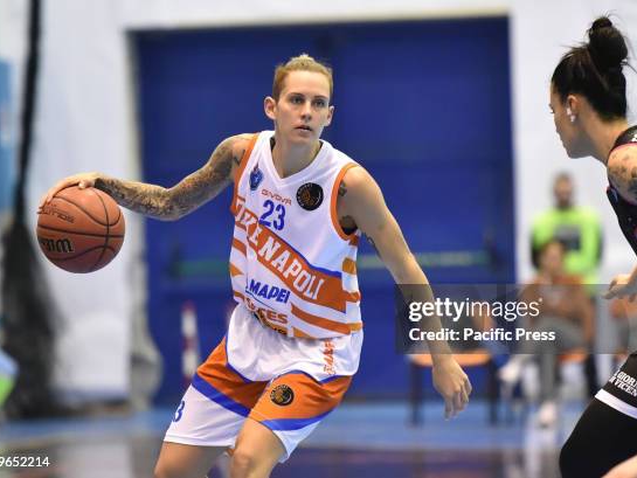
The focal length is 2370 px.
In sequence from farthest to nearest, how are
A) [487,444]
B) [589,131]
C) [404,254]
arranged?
[487,444] → [404,254] → [589,131]

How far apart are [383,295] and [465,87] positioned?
7.16 feet

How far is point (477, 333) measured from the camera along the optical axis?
31.0ft

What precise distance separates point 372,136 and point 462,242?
1.36 metres

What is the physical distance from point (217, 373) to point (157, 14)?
556 inches

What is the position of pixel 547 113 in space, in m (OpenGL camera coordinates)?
(2.12, 1.16, -21.96)

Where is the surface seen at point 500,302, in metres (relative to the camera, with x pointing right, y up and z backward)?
(0.69, -0.24, -8.92)

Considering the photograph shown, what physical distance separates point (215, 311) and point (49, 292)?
1.72 metres

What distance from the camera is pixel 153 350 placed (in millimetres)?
23368

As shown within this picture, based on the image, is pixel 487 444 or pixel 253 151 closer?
pixel 253 151

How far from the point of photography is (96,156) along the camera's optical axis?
22.9 metres

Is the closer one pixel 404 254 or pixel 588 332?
pixel 404 254

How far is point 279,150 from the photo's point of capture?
9102mm

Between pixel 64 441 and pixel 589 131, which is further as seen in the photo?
pixel 64 441

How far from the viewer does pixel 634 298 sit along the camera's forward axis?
8.66m

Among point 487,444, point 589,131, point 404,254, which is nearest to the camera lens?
point 589,131

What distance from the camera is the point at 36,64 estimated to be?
22.8 metres

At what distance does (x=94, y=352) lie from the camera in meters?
22.9

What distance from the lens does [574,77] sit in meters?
7.37

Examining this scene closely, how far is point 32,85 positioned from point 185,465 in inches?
572

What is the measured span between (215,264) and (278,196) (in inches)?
574

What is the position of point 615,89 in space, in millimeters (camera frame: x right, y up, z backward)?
(917, 462, -7320)

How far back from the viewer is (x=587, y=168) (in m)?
21.8
